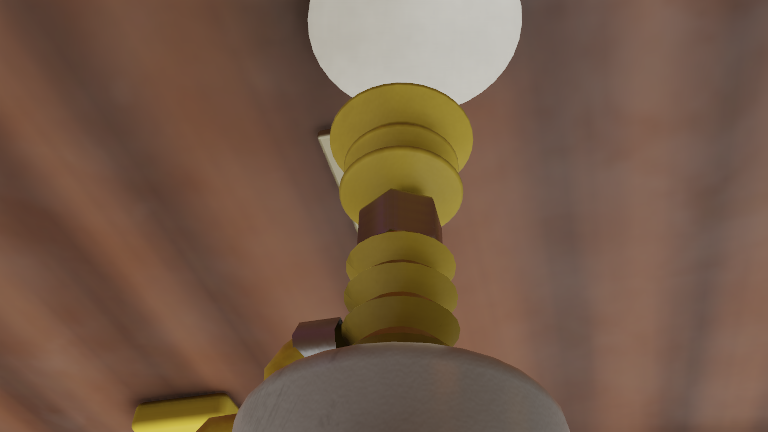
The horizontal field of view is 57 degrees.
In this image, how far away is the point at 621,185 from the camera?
186 millimetres

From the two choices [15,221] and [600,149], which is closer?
[600,149]

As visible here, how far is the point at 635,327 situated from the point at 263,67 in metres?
0.148

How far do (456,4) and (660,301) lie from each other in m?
0.128

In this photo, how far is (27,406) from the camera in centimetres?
27.5

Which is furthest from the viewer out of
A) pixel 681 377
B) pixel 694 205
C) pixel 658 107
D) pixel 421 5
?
pixel 681 377

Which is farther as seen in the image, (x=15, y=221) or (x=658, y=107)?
(x=15, y=221)

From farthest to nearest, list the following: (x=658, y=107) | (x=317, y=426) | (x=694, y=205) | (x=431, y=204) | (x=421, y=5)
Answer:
(x=694, y=205)
(x=658, y=107)
(x=421, y=5)
(x=431, y=204)
(x=317, y=426)

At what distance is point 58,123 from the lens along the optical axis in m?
0.174

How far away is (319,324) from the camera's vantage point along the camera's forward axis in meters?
0.097

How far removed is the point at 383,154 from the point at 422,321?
29 millimetres

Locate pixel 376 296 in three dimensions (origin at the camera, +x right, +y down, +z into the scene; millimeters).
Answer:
(-1, 11, 96)

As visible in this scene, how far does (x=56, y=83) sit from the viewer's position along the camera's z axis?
16.5 cm

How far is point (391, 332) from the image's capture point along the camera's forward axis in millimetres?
87

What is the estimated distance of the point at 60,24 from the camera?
154mm

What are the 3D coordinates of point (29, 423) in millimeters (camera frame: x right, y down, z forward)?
(-142, 83, 285)

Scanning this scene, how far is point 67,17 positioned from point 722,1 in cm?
13.9

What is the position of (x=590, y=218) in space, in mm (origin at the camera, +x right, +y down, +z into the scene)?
(57, 1, 195)

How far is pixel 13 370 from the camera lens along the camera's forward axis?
0.256 m

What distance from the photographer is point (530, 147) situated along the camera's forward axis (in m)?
0.177

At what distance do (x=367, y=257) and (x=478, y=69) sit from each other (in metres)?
0.067

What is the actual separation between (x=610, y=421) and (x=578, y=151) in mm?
143

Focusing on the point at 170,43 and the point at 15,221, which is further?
the point at 15,221
